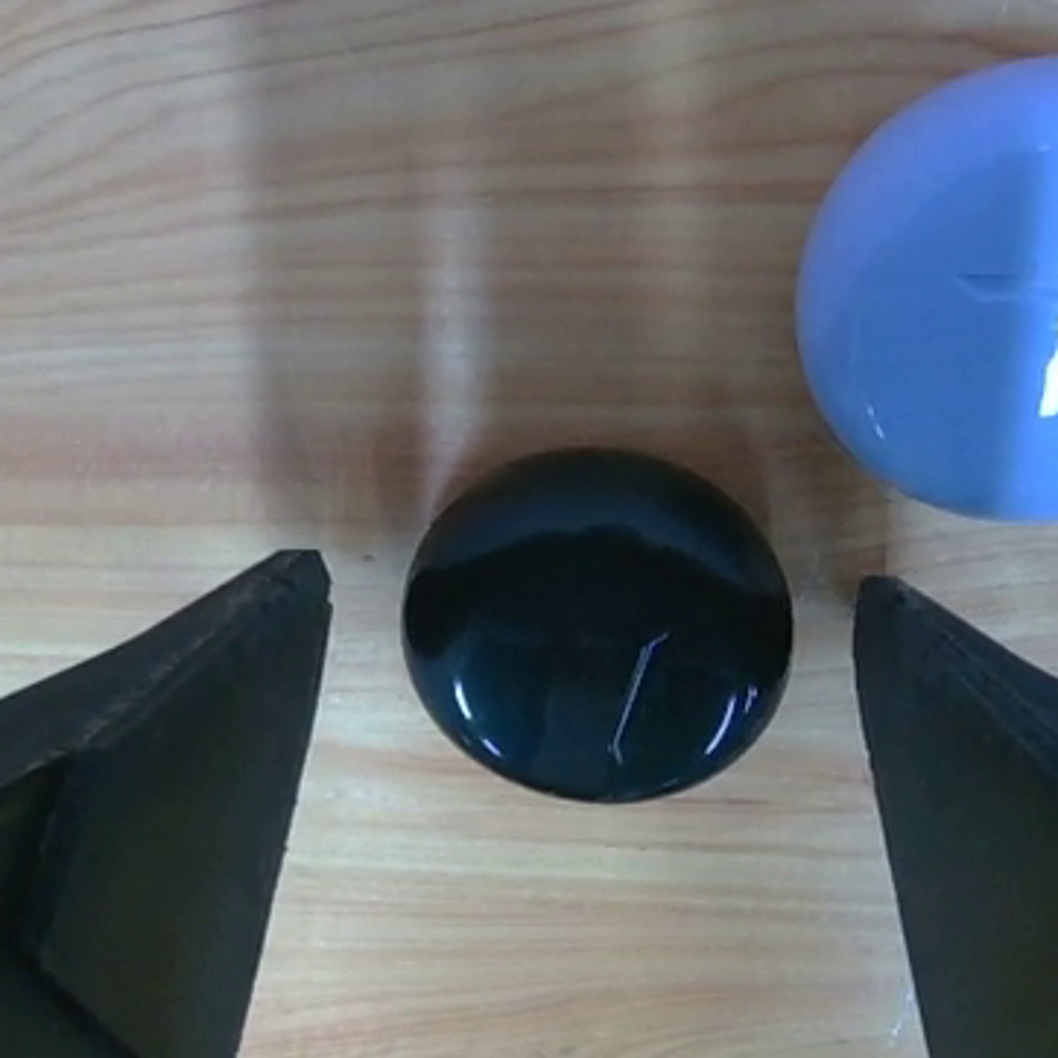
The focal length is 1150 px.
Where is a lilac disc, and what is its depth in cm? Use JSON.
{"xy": [1053, 273], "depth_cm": 11.0}
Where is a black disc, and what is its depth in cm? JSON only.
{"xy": [600, 606], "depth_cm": 13.3}
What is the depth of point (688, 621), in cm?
13.3
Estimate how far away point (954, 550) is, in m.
0.15
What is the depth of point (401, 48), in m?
0.12
